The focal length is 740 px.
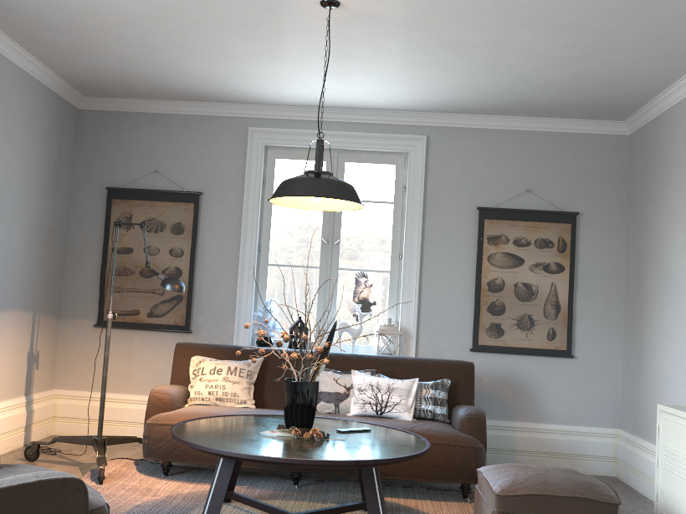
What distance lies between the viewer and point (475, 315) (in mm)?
5821

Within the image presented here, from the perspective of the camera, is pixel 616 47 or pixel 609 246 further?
pixel 609 246

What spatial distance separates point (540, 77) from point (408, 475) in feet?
8.83

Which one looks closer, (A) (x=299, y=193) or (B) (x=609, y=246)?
(A) (x=299, y=193)

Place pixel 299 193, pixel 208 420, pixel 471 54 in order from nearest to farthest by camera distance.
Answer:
pixel 299 193 → pixel 208 420 → pixel 471 54

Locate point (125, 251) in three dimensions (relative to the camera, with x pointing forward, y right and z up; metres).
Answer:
(5.93, -1.75, 0.04)

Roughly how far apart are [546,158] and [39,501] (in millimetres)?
4732

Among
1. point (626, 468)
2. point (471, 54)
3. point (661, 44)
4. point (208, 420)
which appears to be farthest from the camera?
point (626, 468)

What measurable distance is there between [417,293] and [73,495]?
12.5ft

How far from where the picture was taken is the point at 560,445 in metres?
5.72

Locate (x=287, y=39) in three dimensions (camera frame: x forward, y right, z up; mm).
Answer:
(4478, -337, 1317)

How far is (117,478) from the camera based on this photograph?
14.7ft

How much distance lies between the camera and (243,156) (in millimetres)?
6004

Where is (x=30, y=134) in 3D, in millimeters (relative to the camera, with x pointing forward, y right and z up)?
(5249, -2236, 880)

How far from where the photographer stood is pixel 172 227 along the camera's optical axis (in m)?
5.93

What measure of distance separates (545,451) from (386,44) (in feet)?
10.8

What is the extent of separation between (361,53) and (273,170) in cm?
165

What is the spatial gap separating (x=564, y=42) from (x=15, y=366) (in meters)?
4.23

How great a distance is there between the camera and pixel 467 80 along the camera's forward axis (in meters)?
5.07

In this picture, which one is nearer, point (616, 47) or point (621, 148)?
point (616, 47)

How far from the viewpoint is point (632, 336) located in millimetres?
5630

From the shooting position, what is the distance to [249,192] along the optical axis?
596 centimetres

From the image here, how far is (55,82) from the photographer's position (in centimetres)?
552
